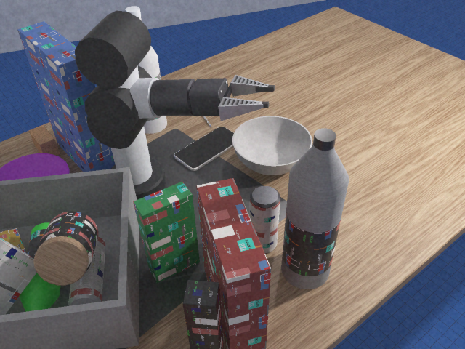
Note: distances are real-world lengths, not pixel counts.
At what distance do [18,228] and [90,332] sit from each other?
1.113 feet

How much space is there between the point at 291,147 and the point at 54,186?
523 millimetres

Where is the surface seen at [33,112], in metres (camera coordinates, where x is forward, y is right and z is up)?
(2.617, -1.117, 0.349)

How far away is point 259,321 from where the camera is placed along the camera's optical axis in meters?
0.67

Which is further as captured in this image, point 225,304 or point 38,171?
point 38,171

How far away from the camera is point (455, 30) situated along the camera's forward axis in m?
3.24

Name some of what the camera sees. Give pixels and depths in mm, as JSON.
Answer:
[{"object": "can", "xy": [265, 215], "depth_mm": 802}, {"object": "box", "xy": [43, 140], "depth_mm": 1068}]

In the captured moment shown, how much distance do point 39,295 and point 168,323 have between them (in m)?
0.21

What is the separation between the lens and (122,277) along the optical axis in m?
0.70

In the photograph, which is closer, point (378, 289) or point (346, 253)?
point (378, 289)

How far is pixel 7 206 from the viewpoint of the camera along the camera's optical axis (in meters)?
0.89

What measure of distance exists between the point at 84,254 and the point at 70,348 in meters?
0.15

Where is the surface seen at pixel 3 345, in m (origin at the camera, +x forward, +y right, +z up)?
(0.694, -0.342, -0.255)

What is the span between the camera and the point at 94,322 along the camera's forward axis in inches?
27.05

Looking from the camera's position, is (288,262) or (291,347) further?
(288,262)

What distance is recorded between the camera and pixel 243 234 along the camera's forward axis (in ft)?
2.07

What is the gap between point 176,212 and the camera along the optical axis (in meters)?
0.75

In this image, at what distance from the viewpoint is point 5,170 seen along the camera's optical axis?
103.8 centimetres
